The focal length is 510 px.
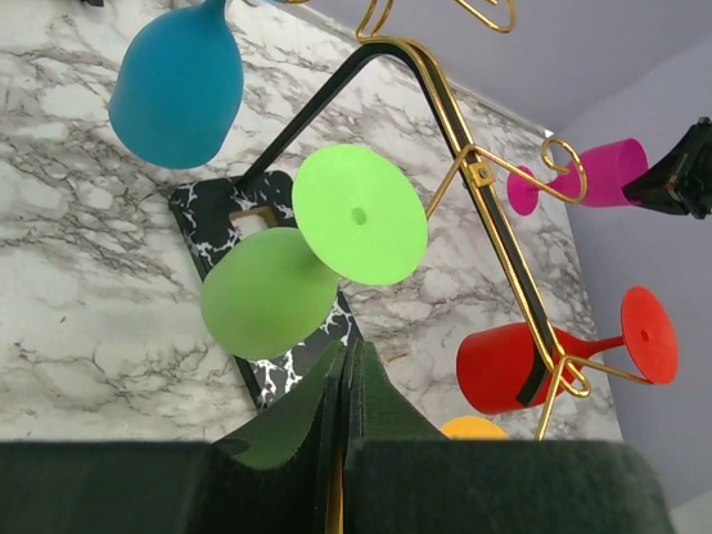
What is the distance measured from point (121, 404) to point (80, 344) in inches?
2.32

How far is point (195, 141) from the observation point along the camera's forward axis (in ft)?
1.165

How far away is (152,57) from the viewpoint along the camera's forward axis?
311 mm

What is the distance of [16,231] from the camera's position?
16.30 inches

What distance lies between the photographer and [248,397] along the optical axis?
0.475 m

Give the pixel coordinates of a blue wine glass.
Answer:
(179, 87)

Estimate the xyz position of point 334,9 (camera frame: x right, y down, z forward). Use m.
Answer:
(-0.031, -0.378, 0.754)

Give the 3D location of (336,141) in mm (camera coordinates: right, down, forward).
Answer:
(-25, -163, 666)

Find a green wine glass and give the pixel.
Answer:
(267, 295)

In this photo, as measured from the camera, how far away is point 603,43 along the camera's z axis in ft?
2.805

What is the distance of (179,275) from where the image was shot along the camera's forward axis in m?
0.479

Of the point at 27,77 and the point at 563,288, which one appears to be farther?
the point at 563,288

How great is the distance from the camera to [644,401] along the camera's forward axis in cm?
83.0

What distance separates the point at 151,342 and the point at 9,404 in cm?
11.0

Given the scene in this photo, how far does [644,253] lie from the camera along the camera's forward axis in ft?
2.871

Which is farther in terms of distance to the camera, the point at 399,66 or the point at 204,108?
the point at 399,66

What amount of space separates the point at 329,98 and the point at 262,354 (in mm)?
207

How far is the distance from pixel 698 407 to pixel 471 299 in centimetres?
42.1

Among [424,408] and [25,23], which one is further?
[424,408]
